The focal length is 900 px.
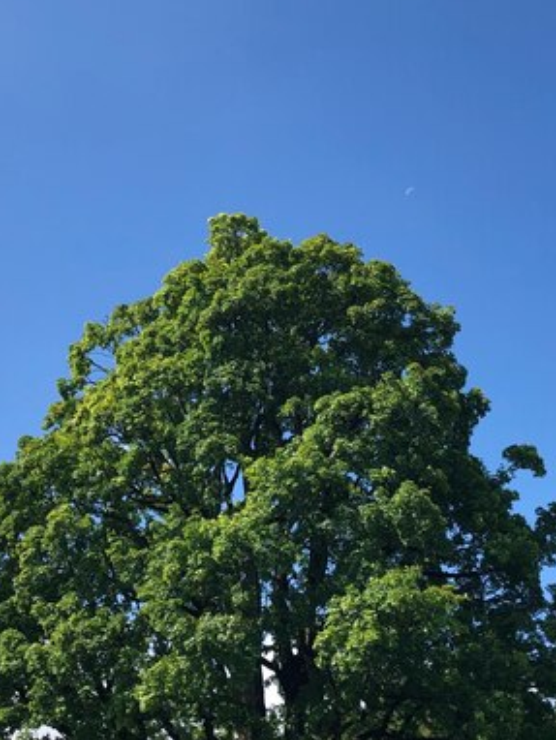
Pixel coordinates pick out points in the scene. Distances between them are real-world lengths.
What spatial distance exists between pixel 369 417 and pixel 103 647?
726 cm

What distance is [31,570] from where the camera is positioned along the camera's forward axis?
18.1 m

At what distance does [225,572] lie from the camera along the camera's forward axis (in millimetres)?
17156

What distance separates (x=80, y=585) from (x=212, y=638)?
11.8ft

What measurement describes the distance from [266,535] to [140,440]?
4.98 m

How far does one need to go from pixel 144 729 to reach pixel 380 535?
6710 mm

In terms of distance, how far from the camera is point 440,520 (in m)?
17.1

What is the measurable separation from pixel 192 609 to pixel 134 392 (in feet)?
17.4

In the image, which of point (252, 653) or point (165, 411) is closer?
point (252, 653)

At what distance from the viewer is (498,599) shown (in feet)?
65.3

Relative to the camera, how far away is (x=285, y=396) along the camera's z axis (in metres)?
20.8

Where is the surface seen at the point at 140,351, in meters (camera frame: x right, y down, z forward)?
(-3.35, -0.43, 21.95)

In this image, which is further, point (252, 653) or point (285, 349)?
point (285, 349)

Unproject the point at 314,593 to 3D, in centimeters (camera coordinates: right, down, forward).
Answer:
(72, 436, 1732)

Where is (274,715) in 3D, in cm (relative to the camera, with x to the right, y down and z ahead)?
(-7, 712, 1804)

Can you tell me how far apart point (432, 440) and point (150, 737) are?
9.14 meters

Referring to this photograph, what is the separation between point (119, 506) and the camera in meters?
19.8

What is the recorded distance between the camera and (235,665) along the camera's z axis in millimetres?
15861

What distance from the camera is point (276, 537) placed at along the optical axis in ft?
55.0

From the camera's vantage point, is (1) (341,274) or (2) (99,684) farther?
(1) (341,274)

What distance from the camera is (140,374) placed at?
67.2 feet
